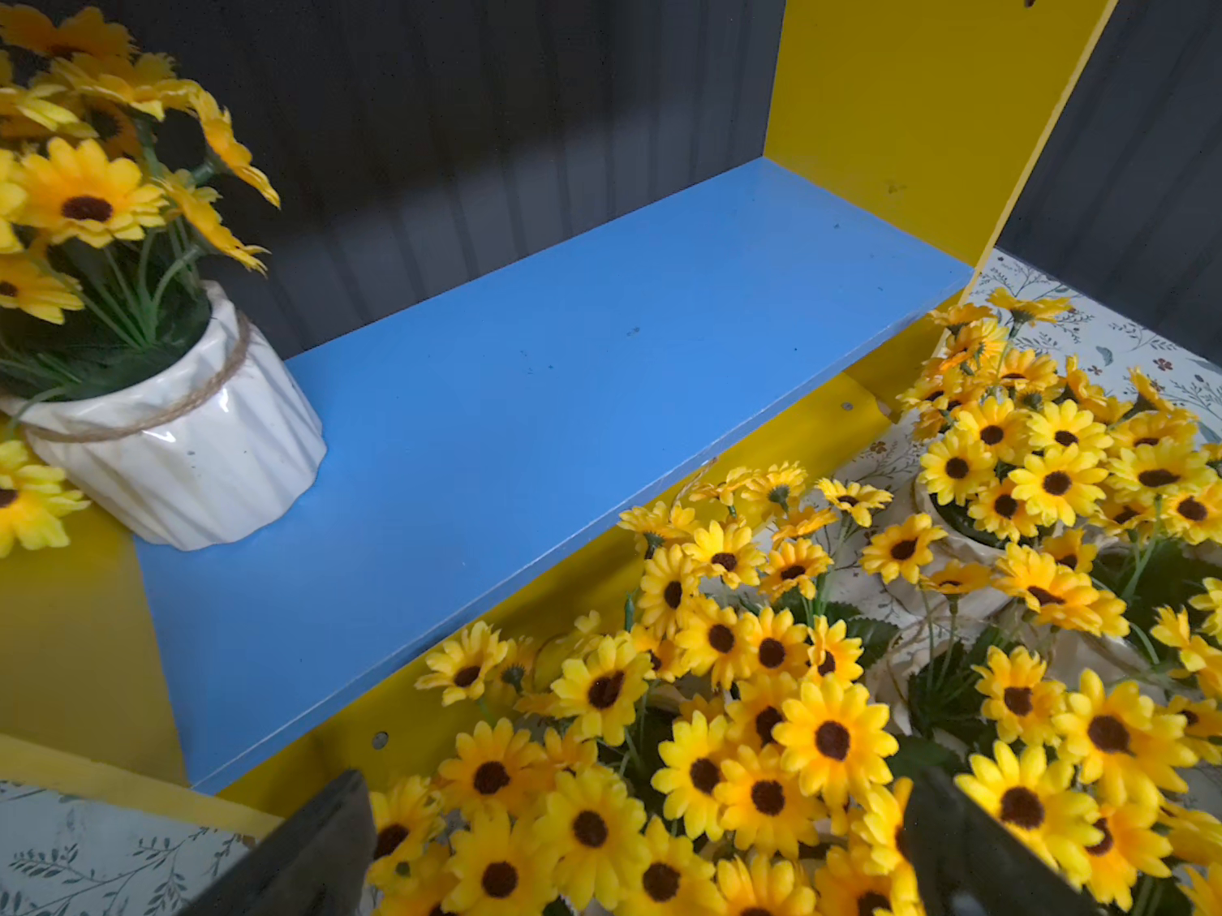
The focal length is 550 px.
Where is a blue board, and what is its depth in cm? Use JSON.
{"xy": [519, 407], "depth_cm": 29.9}
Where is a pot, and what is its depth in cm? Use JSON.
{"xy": [195, 451], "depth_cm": 21.4}
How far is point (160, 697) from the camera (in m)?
0.206
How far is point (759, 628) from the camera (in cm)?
22.7
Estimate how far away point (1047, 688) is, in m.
0.221
